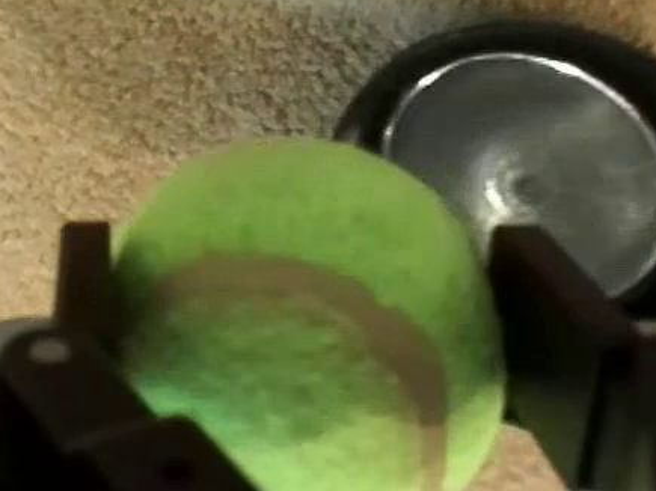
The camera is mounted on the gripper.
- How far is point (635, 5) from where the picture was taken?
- Approximately 25.5 centimeters.
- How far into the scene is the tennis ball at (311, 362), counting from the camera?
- Approximately 14.2 centimeters.
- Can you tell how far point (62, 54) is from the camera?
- Approximately 26.9 centimeters.
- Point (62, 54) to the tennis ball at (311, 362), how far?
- Approximately 15.5 centimeters.
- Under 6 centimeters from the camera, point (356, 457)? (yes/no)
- No.
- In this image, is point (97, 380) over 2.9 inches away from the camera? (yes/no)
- Yes.
